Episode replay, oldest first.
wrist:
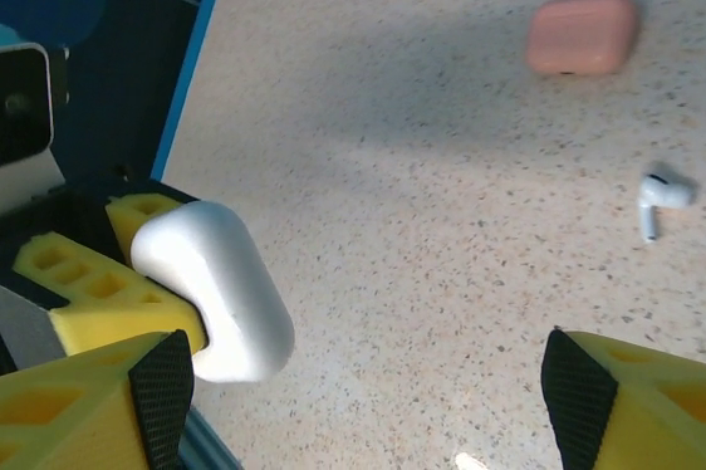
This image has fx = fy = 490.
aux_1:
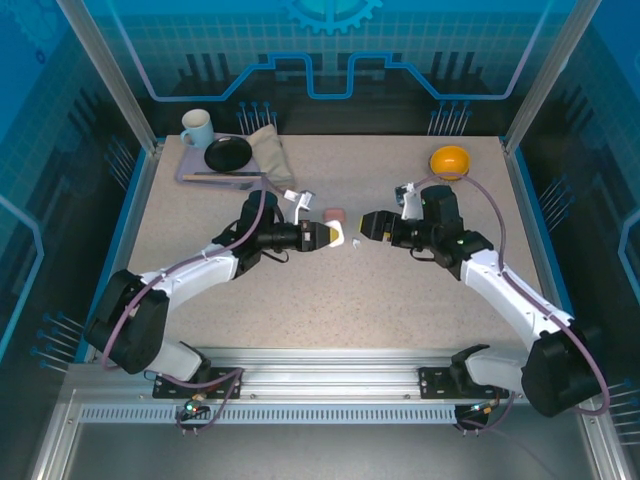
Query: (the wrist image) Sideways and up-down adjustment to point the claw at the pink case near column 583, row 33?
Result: right: 120 millimeters; up: 23 millimeters
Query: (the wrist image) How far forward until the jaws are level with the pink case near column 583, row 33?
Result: approximately 205 millimeters
